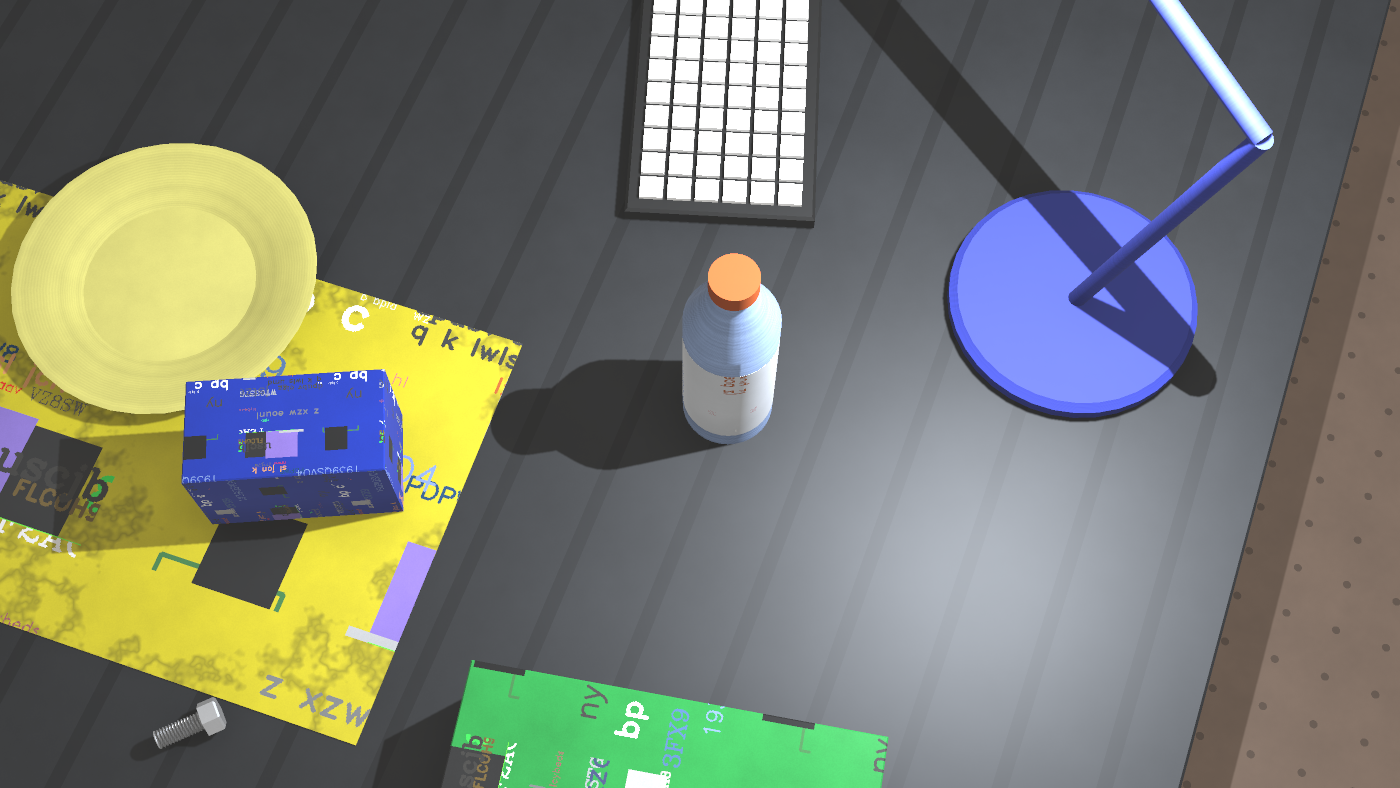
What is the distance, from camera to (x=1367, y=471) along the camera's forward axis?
75.75 inches

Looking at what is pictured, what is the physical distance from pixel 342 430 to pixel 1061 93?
0.562m

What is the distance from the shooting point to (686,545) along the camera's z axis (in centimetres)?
111.8

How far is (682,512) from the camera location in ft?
3.698

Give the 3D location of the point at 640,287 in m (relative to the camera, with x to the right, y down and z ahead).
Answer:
(-0.040, -0.072, 1.190)

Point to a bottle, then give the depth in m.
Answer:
[730, 352], 1.023 m

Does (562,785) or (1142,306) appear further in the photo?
(1142,306)

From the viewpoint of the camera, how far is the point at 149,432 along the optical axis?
114.5cm

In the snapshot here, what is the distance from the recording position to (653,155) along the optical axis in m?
1.211

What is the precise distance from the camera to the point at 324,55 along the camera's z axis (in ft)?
4.138

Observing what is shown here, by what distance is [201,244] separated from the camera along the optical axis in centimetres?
119.5

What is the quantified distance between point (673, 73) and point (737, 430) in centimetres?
27.8

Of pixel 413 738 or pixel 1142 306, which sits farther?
pixel 1142 306

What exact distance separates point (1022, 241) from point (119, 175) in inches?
24.29

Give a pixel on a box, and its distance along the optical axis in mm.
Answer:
(293, 446), 1060 mm

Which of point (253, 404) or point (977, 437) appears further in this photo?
point (977, 437)

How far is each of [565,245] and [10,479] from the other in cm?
39.1

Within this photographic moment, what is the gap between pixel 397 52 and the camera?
126.3cm

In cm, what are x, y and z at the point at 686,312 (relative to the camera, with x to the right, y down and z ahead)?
(-0.8, -4.8, 103.7)
